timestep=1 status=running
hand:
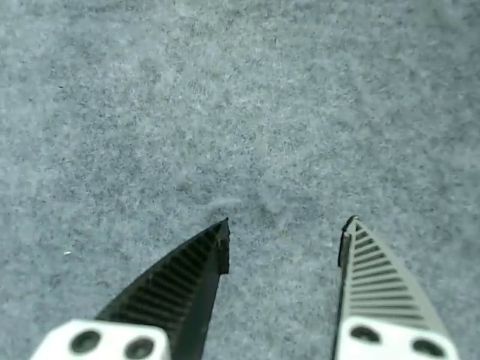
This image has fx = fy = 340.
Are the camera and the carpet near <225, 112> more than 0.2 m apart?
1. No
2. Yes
1.
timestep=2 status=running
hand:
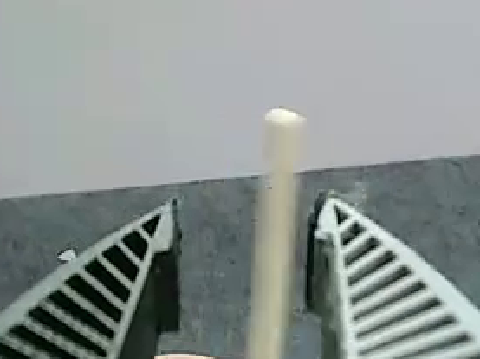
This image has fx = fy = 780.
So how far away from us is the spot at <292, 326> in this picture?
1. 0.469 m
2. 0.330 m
1.
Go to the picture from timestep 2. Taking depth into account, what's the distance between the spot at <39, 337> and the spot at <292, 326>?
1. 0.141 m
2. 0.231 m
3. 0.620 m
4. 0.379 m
4.
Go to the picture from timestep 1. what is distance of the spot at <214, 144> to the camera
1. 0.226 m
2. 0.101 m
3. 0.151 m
3.
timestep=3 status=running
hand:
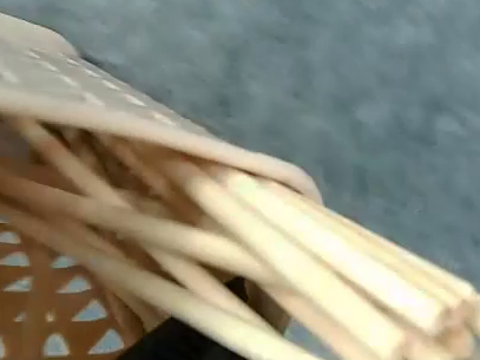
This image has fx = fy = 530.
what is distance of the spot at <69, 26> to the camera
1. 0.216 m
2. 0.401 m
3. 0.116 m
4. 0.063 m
1.
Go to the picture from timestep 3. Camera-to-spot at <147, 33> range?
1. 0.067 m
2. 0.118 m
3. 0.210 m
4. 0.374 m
3.
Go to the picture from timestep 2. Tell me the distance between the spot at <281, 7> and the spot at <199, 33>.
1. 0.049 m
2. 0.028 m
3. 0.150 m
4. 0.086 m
1.
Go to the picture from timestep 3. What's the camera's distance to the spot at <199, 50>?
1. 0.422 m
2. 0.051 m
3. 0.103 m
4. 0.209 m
4.
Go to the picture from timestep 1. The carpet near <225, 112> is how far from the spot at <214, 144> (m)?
0.015 m
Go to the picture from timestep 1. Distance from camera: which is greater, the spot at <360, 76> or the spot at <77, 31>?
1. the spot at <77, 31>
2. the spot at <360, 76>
1.
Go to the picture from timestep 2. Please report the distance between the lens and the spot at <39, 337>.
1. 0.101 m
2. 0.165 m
1.
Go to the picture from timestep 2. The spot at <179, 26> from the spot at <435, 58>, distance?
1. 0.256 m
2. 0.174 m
2.
